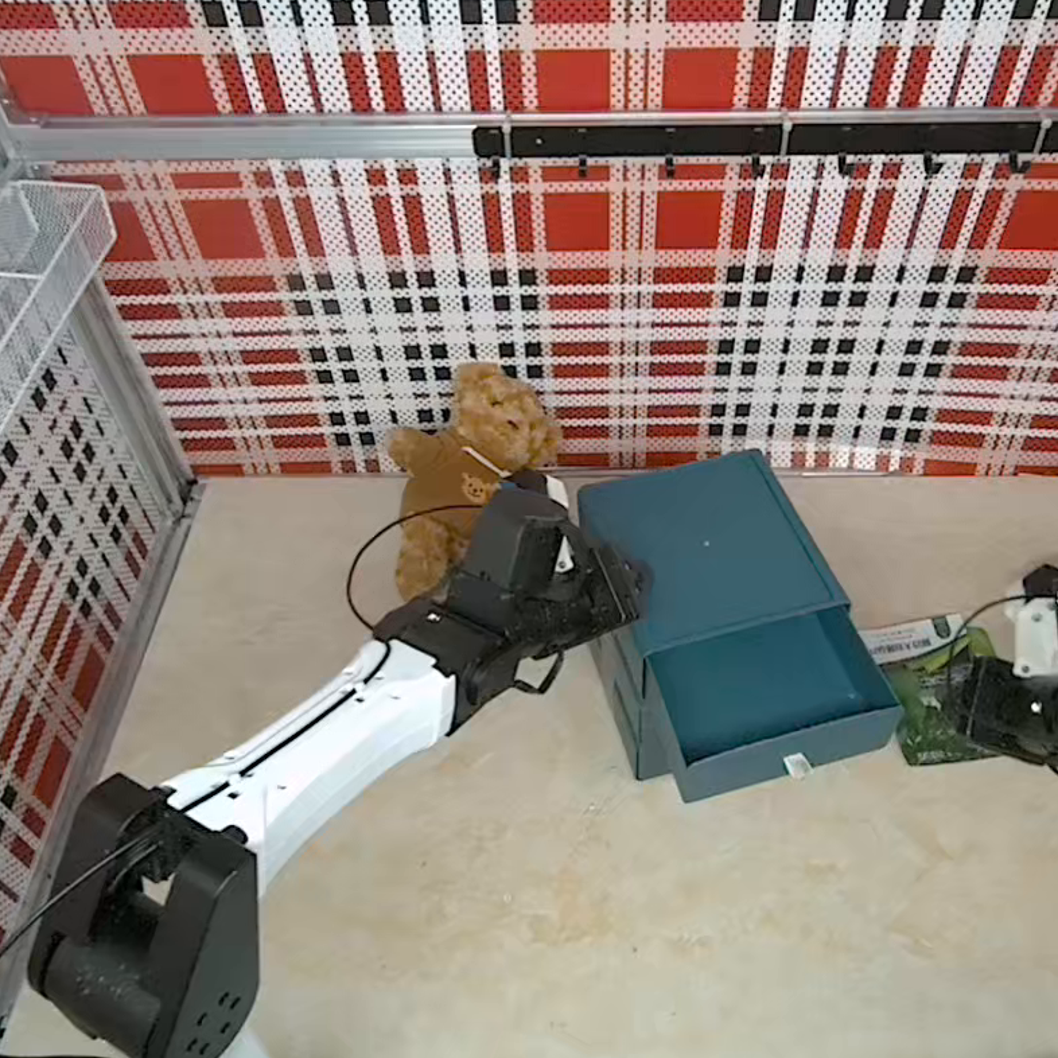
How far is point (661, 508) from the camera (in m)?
0.91
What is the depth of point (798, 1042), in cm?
83.3
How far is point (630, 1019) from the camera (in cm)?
83.1
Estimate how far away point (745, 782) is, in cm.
80.6
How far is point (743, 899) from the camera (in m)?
0.90
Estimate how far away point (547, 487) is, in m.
0.81
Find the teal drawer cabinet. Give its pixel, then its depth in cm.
(746, 649), 81.1 cm
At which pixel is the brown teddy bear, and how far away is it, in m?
(500, 426), 1.117 m
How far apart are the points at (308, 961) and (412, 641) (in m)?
0.41
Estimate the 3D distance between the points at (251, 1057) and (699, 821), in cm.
48.3
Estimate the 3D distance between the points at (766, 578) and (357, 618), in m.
0.37
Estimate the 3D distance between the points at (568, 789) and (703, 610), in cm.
25.8
